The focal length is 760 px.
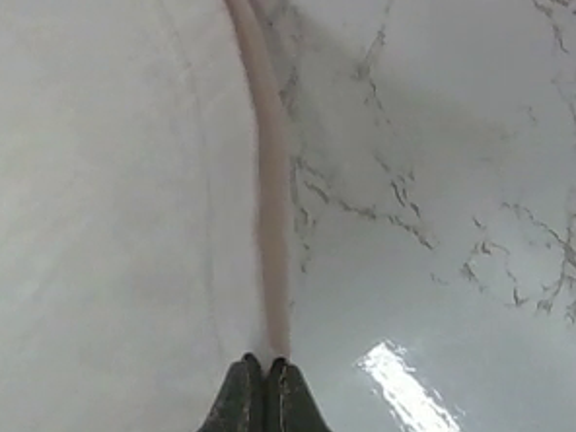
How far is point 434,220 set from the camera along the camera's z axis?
0.227 metres

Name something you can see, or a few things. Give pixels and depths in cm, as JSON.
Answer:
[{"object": "raised cream hem", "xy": [265, 195], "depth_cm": 24.8}]

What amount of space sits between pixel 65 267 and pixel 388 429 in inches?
5.25

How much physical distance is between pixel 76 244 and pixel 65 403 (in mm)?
65

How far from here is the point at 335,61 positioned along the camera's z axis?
0.234 m

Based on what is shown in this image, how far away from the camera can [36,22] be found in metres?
0.277

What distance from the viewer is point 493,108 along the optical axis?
217 millimetres

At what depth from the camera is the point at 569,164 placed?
210 millimetres

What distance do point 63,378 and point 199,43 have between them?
0.139 metres

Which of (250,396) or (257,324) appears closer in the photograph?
(250,396)

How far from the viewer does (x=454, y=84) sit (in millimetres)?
221

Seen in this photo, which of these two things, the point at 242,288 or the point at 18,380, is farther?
the point at 18,380

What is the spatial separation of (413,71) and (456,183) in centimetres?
3.5

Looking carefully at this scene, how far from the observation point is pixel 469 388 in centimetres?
22.8

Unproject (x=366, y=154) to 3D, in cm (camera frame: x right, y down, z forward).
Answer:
(2.4, -1.8, 23.3)

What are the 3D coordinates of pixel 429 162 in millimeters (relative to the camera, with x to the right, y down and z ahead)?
(41, -15, 226)

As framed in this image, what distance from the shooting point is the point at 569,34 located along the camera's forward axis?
0.679ft

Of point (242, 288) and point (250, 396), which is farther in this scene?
point (242, 288)
